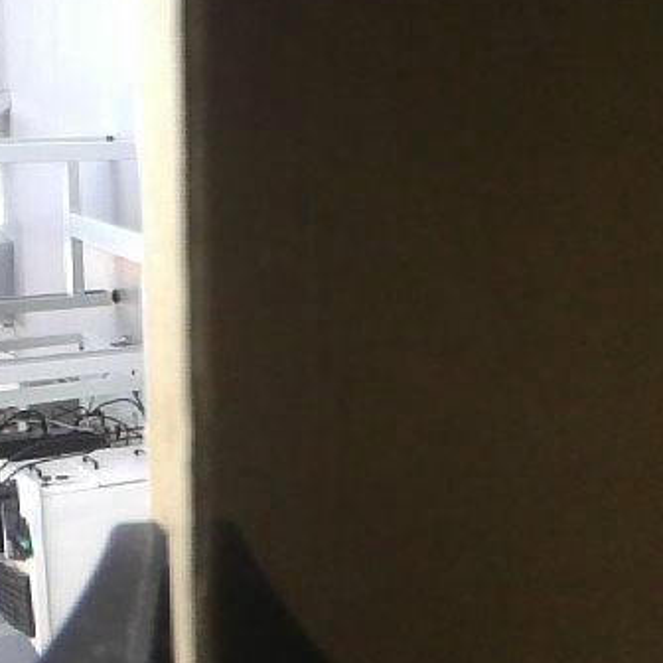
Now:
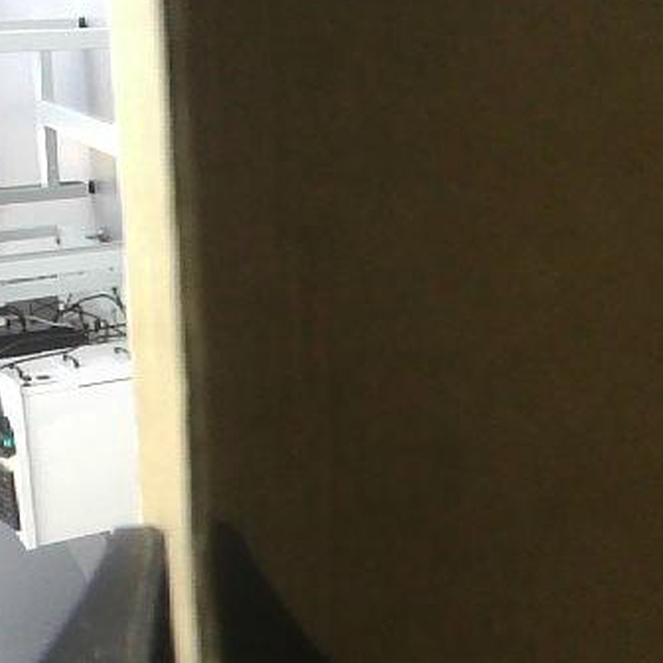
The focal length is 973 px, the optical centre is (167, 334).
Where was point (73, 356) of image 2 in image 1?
[93, 457]
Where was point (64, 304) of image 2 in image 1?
[85, 409]
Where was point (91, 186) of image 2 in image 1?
[115, 295]
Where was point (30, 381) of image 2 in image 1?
[49, 481]
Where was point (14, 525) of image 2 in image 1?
[29, 632]
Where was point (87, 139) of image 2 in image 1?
[113, 248]
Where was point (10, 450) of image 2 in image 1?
[27, 552]
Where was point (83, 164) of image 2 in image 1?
[108, 274]
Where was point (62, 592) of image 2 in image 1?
out of view
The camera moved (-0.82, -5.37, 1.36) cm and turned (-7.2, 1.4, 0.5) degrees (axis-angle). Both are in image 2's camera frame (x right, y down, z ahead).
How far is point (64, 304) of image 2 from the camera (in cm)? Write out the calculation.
In image 1: (85, 409)
Lens distortion: small
Corrected for the turn = (85, 409) rotated by (7.2, -1.4, -0.5) degrees = (61, 287)
Parallax in y = 287 - 304 = -17 px
Pixels from centre = 287 - 334 = -47 px
Depth = (focal length * move down - pixels from centre * move ahead) / parallax = (973 * (-5.37) - (-47) * 1.36) / (-17) = (-5225.01 - (-63.92)) / (-17) = -5161.09 / (-17) = 303.6 cm
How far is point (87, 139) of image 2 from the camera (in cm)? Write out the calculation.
In image 1: (113, 248)
Lens distortion: small
Corrected for the turn = (113, 248) rotated by (7.2, -1.4, -0.5) degrees = (87, 123)
Parallax in y = 123 - 139 = -16 px
Pixels from centre = 123 - 334 = -211 px
Depth = (focal length * move down - pixels from centre * move ahead) / parallax = (973 * (-5.37) - (-211) * 1.36) / (-16) = (-5225.01 - (-286.96)) / (-16) = -4938.05 / (-16) = 308.6 cm
